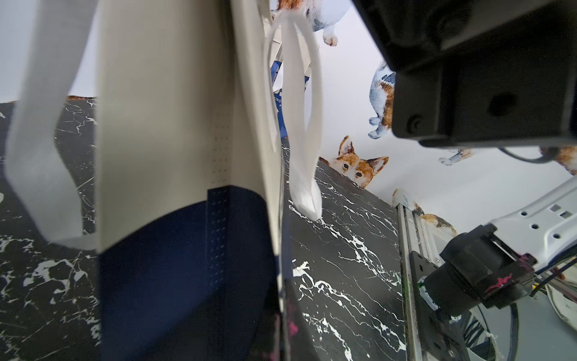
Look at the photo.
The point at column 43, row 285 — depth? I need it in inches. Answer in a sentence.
The point at column 43, row 285 appears at a camera distance of 7.2 in.

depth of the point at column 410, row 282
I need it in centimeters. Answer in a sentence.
The point at column 410, row 282 has a depth from the camera of 38.5 cm.

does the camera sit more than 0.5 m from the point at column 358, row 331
nope

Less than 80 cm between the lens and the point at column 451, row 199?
yep

